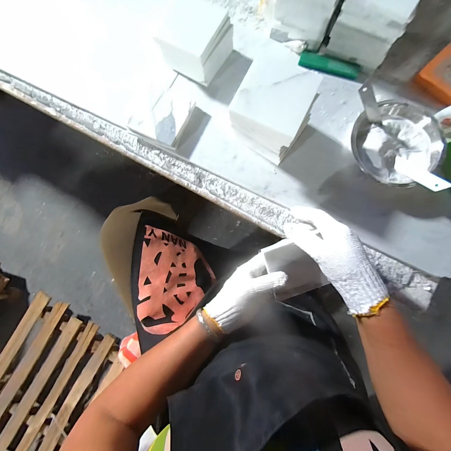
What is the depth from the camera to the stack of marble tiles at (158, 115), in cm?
40.7
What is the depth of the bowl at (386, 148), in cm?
37.4
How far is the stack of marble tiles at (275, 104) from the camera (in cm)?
34.6
